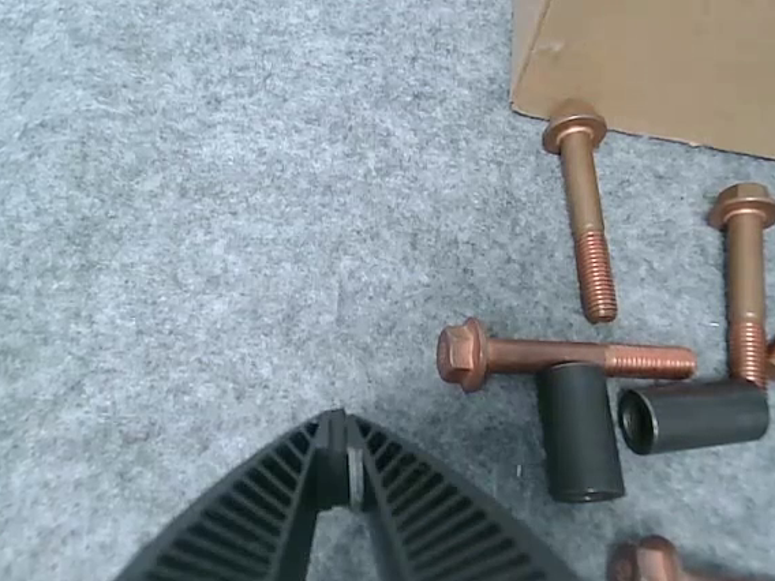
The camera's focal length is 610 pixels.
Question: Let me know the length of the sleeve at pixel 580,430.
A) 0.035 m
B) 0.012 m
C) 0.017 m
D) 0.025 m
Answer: A)

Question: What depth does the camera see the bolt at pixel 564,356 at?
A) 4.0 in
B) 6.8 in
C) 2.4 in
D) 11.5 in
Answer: B)

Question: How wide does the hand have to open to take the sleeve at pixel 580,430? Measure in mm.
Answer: 19 mm

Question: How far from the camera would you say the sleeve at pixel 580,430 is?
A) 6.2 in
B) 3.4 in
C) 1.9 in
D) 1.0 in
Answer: A)

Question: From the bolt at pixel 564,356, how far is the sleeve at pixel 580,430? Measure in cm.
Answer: 2.3 cm

